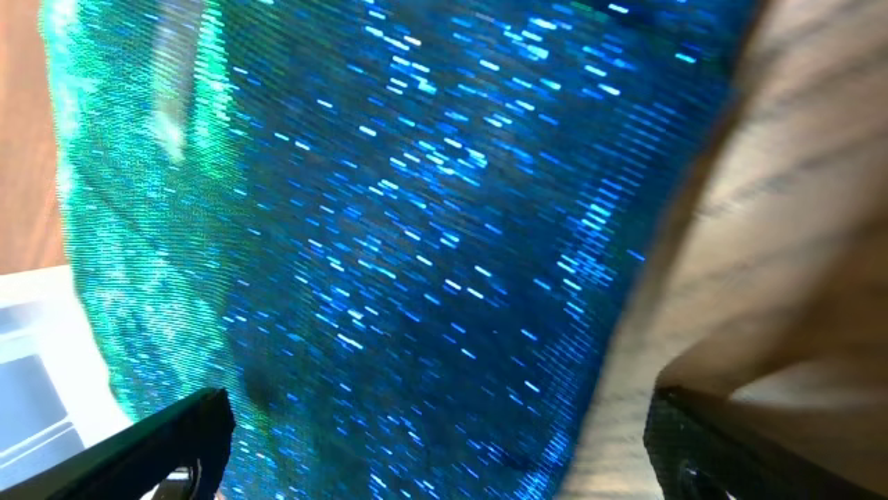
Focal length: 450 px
<question>In the left-right direction, how far is the sparkly blue cloth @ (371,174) from the fingers? I need it in inches.</question>
<answer>left by 0.7 inches</answer>
<question>Teleop check: in the wrist view, should I jog up or down to line up with the sparkly blue cloth, and how far?
Options: up by 1.6 inches | down by 1.6 inches</question>
<answer>up by 1.6 inches</answer>
<question>What advance is still needed to bring the fingertips level with the sparkly blue cloth?
Options: 1.6 inches | 1.1 inches | 3.1 inches | 2.2 inches</question>
<answer>1.6 inches</answer>
